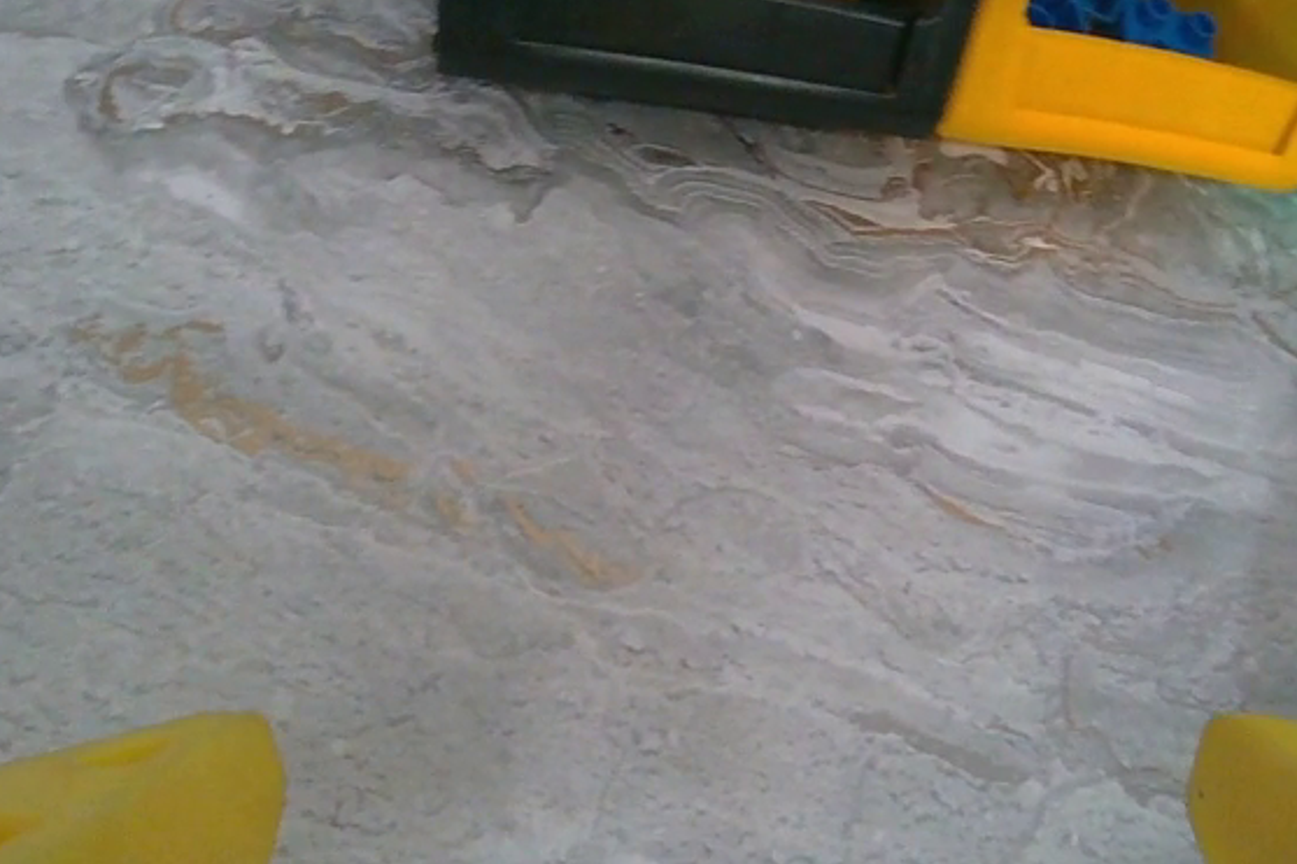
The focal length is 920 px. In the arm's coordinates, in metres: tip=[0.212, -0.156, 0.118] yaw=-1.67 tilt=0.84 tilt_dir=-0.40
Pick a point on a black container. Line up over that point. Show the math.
Black container: pixel (536, 15)
Going straight down, the gripper lands at: (575, 760)
Offset right in the picture ~ -0.023 m
Offset up in the picture ~ 0.144 m
Picture right, in the arm's axes = (cos(yaw), sin(yaw)) = (cos(-1.67), sin(-1.67)) = (-0.099, -0.995)
Picture up, in the arm's axes = (-sin(yaw), cos(yaw)) = (0.995, -0.099)
Move = offset right * picture right + offset up * picture up = -0.023 * (-0.099, -0.995) + 0.144 * (0.995, -0.099) = (0.146, 0.009) m
Goal = tip + move = (0.212, -0.156) + (0.146, 0.009) = (0.358, -0.147) m
Distance to move = sqrt(0.146**2 + 0.009**2) = 0.146 m
Lined up before moving (within 0.02 m)? 0.146 >= 0.02, so no
